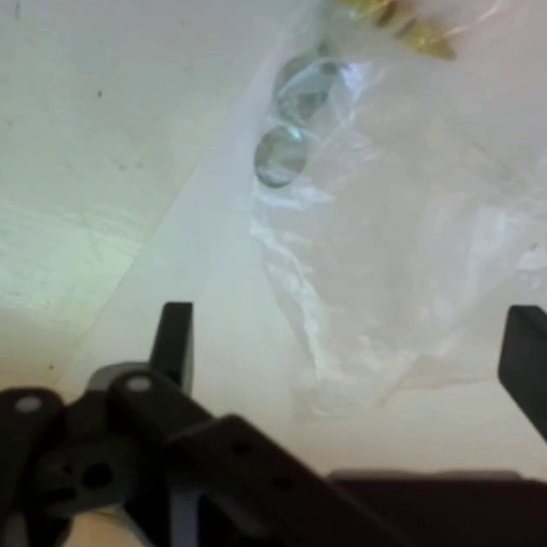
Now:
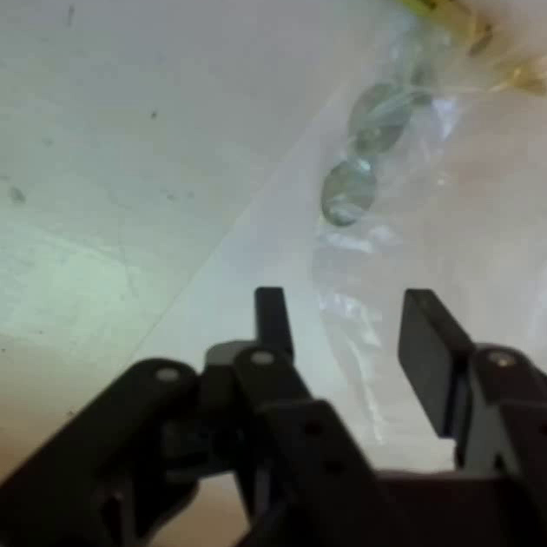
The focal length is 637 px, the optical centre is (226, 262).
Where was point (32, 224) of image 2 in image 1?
[0, 196]
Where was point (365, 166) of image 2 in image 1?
[295, 134]
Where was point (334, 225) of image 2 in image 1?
[268, 187]
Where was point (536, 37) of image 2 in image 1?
[438, 8]
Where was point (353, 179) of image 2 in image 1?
[281, 144]
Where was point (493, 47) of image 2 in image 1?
[397, 18]
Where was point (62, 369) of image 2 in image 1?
[40, 326]
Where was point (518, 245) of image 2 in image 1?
[446, 200]
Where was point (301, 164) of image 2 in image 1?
[235, 133]
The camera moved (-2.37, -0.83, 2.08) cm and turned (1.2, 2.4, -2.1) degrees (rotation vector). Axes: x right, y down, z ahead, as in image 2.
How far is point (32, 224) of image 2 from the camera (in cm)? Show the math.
In image 1: (0, 196)
Lens distortion: small
Corrected for the turn = (0, 196) rotated by (-1.2, -2.4, 2.1) degrees = (-28, 200)
Shift in x = -28 - 32 = -60 px
Pixels from centre = -28 - 226 = -254 px
Depth = (focal length × move right - pixels from centre × move ahead) / shift = (637 × (-2.37) - (-254) × 2.08) / (-60) = (-1509.69 - (-528.32)) / (-60) = -981.37 / (-60) = 16.4 cm
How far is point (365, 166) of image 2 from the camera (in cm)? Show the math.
In image 1: (295, 134)
Lens distortion: small
Corrected for the turn = (295, 134) rotated by (-1.2, -2.4, 2.1) degrees = (272, 150)
Shift in x = 272 - 365 = -93 px
Pixels from centre = 272 - 226 = 46 px
Depth = (focal length × move right - pixels from centre × move ahead) / shift = (637 × (-2.37) - 46 × 2.08) / (-93) = (-1509.69 - 95.68) / (-93) = -1605.37 / (-93) = 17.3 cm
